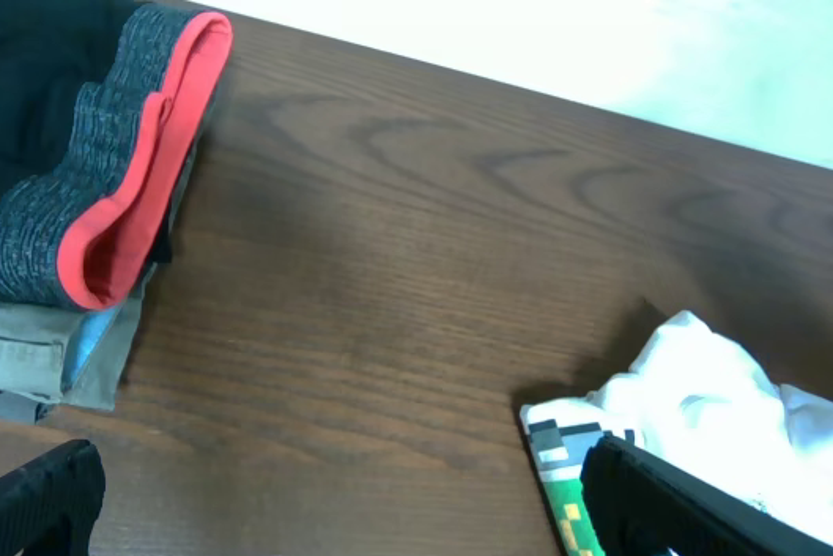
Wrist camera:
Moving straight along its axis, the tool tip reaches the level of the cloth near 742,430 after 189 mm.
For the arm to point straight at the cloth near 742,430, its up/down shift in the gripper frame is 163 mm down.
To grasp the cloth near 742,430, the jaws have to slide right.
